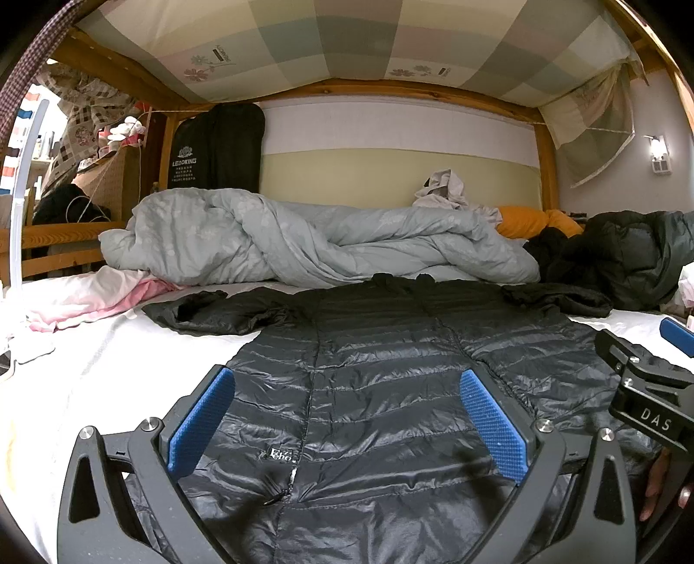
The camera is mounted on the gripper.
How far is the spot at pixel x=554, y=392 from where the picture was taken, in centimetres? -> The depth is 17.8 cm.
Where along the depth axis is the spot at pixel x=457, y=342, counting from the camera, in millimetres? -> Depth: 317 mm.
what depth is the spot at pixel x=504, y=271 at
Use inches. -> Estimated at 29.6 in.
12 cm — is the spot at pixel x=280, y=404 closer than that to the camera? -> Nope
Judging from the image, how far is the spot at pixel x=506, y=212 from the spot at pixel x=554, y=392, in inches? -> It comes to 40.5 in.
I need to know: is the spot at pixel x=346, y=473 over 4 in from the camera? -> Yep
